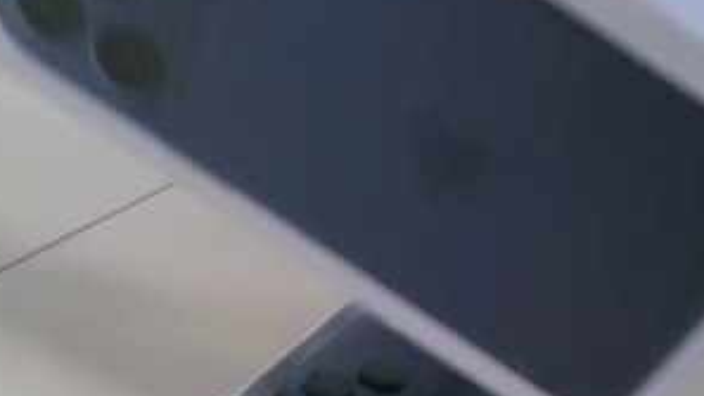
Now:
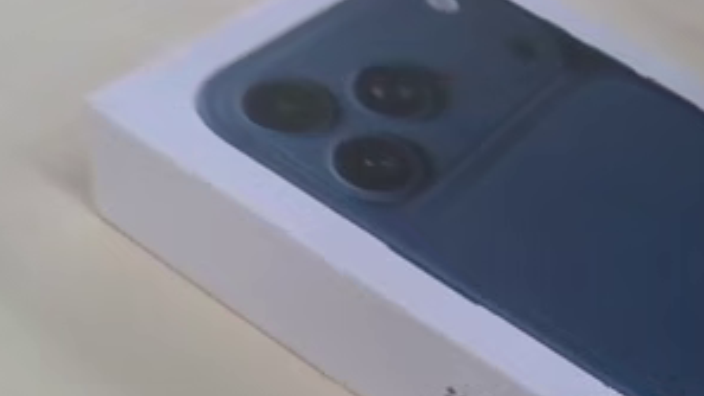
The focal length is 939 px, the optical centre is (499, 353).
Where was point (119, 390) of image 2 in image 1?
out of view
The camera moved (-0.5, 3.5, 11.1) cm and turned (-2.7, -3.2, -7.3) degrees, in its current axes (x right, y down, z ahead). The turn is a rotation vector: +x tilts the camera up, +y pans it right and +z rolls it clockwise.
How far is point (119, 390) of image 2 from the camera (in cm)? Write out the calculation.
Same point in image 1: out of view, so can't triangulate
Depth ≈ 13.2 cm
